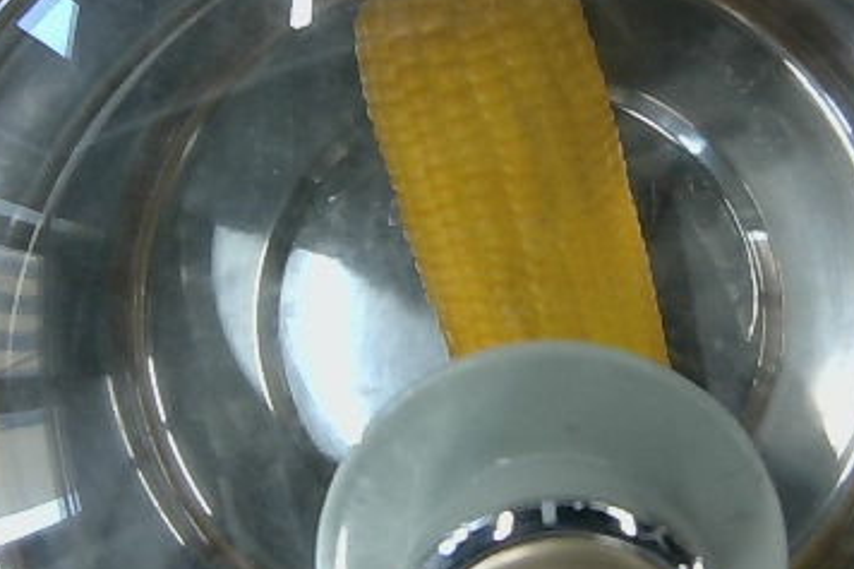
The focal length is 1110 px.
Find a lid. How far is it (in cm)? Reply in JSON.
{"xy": [142, 310], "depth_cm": 24.9}
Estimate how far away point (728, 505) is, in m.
0.160
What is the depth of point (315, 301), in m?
0.293
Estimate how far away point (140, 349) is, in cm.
25.1
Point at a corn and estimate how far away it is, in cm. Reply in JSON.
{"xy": [483, 82], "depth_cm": 22.6}
